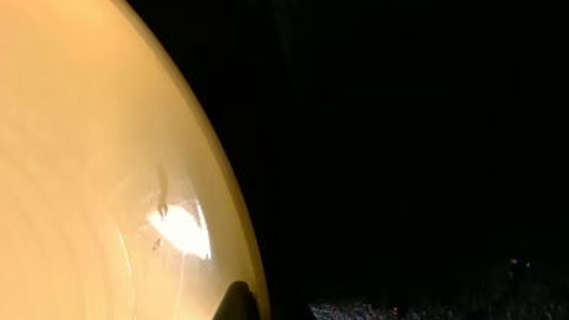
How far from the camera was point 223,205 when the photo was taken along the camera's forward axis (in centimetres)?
9.6

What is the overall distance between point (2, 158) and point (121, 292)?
0.132ft

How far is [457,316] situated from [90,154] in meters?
0.084

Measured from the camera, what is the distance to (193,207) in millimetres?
98

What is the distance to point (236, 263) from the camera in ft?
0.321

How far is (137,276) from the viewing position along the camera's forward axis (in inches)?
4.09

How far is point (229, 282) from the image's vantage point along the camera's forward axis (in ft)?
0.326

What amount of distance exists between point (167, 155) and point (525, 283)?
0.076 metres

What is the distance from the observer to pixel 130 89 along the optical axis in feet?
0.309

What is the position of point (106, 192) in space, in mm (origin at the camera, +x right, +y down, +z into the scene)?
(-38, 7, 101)

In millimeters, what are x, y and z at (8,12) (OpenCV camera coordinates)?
(-58, -31, 95)

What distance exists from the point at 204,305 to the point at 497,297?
0.060 m

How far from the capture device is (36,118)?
0.099m

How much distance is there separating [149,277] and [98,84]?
0.043m

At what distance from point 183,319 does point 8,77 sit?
0.212 ft

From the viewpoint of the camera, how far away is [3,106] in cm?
10.0

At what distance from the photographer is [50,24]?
94 millimetres

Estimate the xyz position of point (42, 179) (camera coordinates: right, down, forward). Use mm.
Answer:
(-54, 4, 102)
